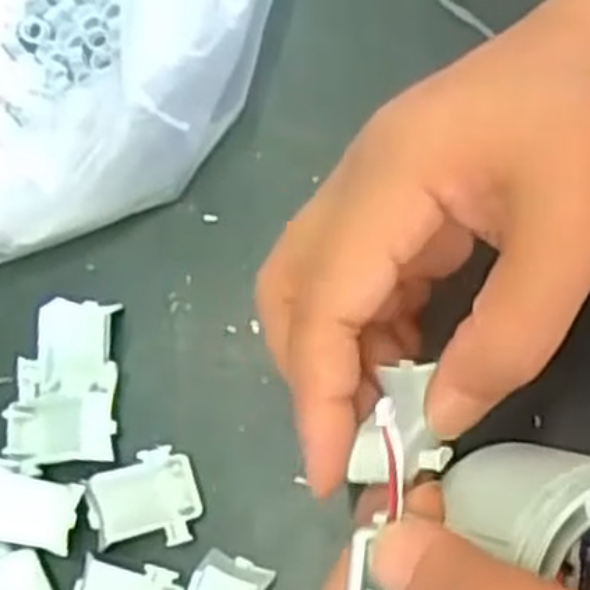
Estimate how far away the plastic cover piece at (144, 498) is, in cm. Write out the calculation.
Edge pixels: (85, 498), (202, 498)
Actual size ≈ 3.5 cm
Size in pixels = 202 - 85 = 117 px
Focal length ≈ 1050 px
Depth = focal length * actual size / size in pixels = 1050 * 3.5 / 117 = 31.4 cm
